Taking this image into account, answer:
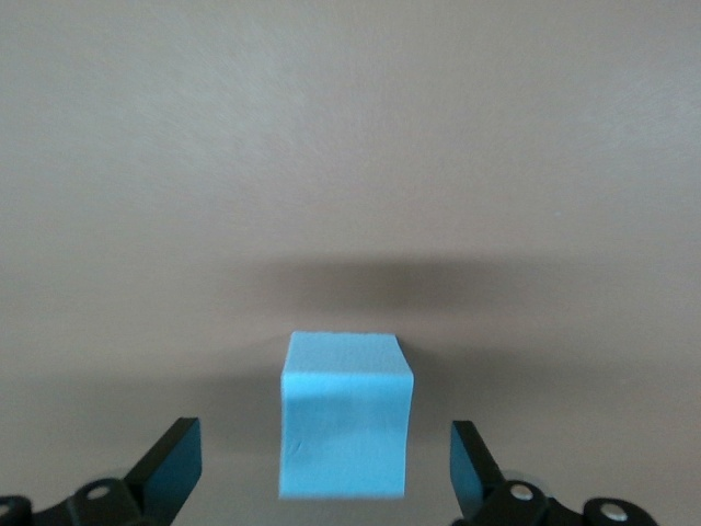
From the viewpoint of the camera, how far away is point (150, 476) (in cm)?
11.4

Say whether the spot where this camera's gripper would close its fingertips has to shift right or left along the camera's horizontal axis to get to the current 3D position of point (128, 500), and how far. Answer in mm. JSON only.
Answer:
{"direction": "left", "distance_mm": 43}

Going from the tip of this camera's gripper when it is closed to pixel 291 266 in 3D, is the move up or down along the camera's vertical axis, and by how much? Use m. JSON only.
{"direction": "up", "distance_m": 0.063}

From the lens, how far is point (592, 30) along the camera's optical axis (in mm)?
219

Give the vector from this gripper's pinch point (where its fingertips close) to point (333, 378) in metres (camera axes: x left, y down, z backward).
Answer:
(-0.001, -0.014, -0.022)

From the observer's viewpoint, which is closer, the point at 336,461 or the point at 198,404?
the point at 336,461

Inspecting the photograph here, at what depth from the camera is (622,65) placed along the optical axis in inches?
8.77

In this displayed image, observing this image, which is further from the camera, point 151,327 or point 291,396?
point 151,327

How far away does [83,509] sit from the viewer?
9.7 cm

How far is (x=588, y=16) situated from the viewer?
0.714 feet

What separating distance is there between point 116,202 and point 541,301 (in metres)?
0.240

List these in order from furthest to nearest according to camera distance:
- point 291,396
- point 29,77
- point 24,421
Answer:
1. point 24,421
2. point 29,77
3. point 291,396

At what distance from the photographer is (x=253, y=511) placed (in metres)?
0.260

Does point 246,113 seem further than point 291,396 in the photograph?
Yes

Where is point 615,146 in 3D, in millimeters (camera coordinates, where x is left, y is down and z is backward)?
(-143, -66, -230)

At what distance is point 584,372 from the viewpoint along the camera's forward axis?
25.4 cm

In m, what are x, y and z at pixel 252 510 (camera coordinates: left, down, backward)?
(0.062, 0.149, -0.259)

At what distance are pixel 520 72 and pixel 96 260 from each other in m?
0.246

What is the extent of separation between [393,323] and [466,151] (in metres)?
0.102

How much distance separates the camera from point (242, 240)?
0.229 m

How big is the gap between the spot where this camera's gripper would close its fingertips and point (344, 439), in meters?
0.032

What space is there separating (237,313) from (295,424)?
7.6 cm

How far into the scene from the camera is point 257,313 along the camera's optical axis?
0.778 feet

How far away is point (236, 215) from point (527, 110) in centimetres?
16.5

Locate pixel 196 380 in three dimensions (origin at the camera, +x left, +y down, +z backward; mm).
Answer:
(90, 65, -242)

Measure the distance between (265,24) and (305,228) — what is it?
103 mm

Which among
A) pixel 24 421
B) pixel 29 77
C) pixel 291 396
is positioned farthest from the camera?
pixel 24 421
